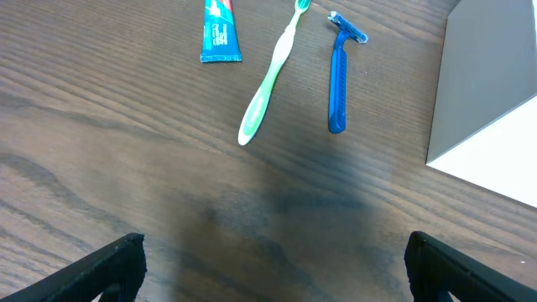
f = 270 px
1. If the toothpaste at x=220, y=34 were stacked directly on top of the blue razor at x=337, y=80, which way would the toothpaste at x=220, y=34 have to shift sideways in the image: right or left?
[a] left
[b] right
[b]
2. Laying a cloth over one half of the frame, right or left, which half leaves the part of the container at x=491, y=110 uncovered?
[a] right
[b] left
[b]
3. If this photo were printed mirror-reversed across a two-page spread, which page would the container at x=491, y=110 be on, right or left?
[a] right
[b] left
[b]
